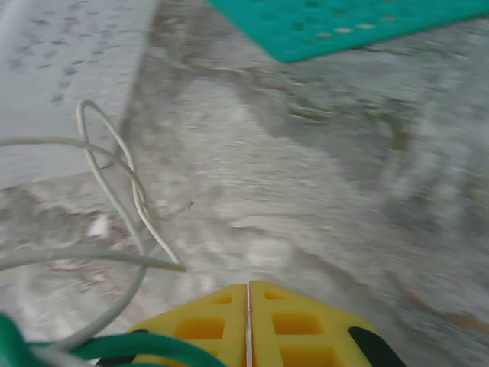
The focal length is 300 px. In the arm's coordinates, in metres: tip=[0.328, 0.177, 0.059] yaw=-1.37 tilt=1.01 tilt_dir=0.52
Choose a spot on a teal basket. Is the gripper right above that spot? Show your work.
Teal basket: pixel (294, 30)
Going straight down, the gripper lands at: (297, 309)
Error right in the picture ≈ 0.024 m
Error up in the picture ≈ 0.130 m
Picture right, in the arm's axes = (cos(yaw), sin(yaw)) = (cos(-1.37), sin(-1.37)) = (0.199, -0.980)
Picture up, in the arm's axes = (-sin(yaw), cos(yaw)) = (0.980, 0.199)
Move = error right × picture right + error up × picture up = 0.024 × (0.199, -0.980) + 0.130 × (0.980, 0.199) = (0.132, 0.002) m
New position = tip + move = (0.328, 0.177) + (0.132, 0.002) = (0.460, 0.179) m
Distance to move = √(0.132² + 0.002²) = 0.132 m
Lined up (within 0.02 m)? 0.132 ≥ 0.02, so no
